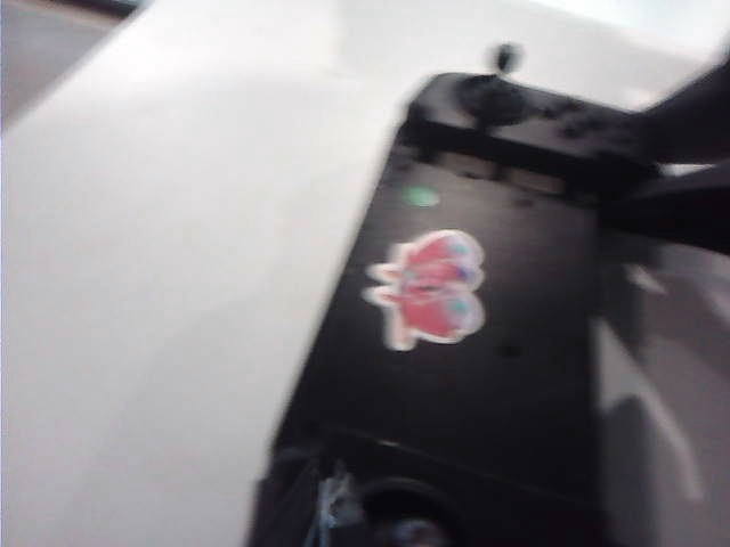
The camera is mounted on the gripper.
What distance separates the point at column 84, row 234 from the camera?
a. 91 mm
b. 186 mm

b

camera to the point at column 278, row 347 distance pls
a. 79 mm
b. 170 mm

b

Tell me the distance between the point at column 272, row 177 and the point at column 278, row 347.
a. 571 mm
b. 157 mm
c. 82 mm
d. 299 mm

c

What's the distance to the point at column 703, row 318 from the camera position?
a. 122 mm
b. 205 mm
c. 344 mm
d. 578 mm

b

How far from the point at column 638, row 152 is the point at column 488, row 361?
a. 183 mm
b. 112 mm

b

The point at column 488, row 361 vs the point at column 272, row 177, which is nearer the lens?
a. the point at column 488, row 361
b. the point at column 272, row 177

a

